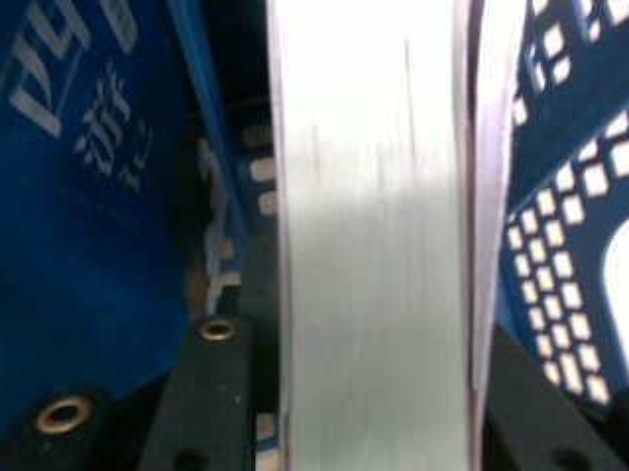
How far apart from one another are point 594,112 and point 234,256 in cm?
21.8

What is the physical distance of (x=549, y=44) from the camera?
0.107m

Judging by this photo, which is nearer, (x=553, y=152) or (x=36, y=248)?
(x=36, y=248)

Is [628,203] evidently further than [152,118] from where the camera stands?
Yes

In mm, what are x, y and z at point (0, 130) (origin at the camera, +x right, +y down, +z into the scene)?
(-48, -16, 62)

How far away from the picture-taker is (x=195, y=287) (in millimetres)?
231

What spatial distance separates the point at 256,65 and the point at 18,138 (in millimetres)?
213

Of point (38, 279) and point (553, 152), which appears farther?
point (553, 152)

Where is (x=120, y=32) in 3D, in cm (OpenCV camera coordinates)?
(-4.6, -4.8, 9.8)

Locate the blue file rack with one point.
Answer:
(571, 177)

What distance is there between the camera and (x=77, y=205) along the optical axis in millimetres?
94

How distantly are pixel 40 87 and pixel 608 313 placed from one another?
256mm

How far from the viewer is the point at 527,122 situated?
0.124 meters

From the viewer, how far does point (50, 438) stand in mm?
53

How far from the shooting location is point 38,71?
0.068 meters

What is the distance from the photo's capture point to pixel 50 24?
0.221ft

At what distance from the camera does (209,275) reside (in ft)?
0.866
